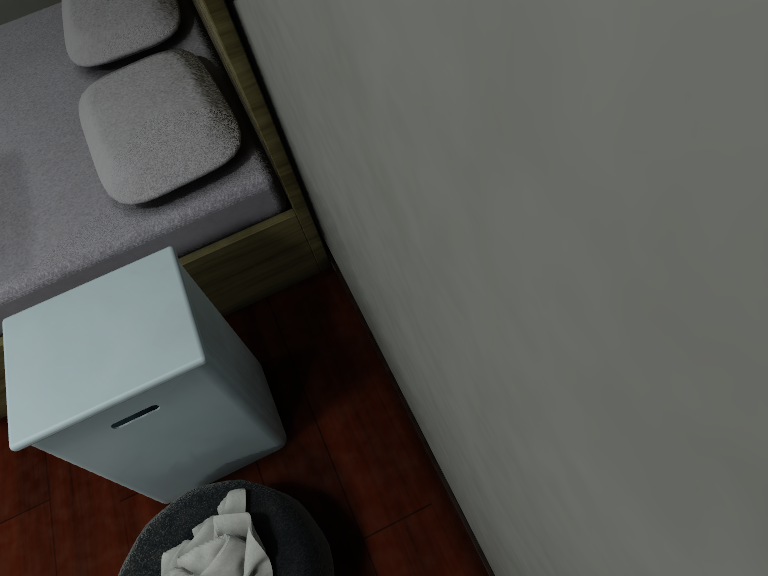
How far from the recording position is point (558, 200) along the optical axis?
0.19 m

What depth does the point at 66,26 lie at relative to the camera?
1930mm

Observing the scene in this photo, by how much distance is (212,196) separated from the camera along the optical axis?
4.965 feet

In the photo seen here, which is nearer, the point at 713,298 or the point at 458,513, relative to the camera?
the point at 713,298

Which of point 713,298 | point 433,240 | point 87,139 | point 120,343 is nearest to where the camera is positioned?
point 713,298

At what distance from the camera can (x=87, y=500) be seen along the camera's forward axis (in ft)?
5.15

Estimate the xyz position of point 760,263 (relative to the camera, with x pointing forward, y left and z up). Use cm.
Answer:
(11.9, -8.0, 0.5)

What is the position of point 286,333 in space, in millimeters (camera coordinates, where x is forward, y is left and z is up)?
(1761, 305, -142)

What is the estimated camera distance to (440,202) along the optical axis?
13.12 inches

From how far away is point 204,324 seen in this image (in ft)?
3.99

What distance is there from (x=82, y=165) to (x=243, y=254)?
54.2cm

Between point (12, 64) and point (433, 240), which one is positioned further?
point (12, 64)

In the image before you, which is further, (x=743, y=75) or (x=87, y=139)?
(x=87, y=139)

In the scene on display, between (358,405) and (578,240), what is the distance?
145.7 cm

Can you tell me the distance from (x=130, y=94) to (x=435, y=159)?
157.3cm

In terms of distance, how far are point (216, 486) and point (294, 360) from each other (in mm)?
481

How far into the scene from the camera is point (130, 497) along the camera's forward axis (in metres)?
1.56

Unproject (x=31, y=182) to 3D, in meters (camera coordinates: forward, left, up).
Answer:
(1.650, 1.032, 0.309)

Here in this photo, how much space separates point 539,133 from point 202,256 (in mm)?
1512

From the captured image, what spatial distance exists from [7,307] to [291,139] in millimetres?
896

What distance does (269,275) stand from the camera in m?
1.77

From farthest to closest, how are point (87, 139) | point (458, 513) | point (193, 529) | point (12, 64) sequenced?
1. point (12, 64)
2. point (87, 139)
3. point (458, 513)
4. point (193, 529)

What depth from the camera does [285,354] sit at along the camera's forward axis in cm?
172.2
